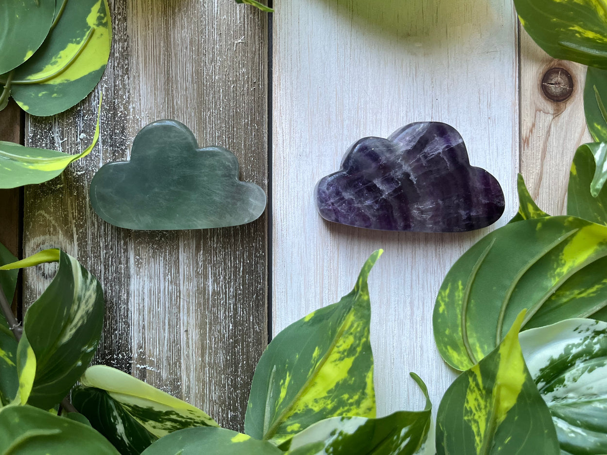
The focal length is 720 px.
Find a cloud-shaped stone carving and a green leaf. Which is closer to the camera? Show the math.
Cloud-shaped stone carving: at (411, 183), depth ≈ 25.7 cm
Green leaf: at (315, 369), depth ≈ 23.3 cm
Comparison: 23.3 < 25.7
Closer: green leaf
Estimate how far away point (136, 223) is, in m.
0.251
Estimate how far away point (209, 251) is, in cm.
26.2
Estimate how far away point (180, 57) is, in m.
0.260
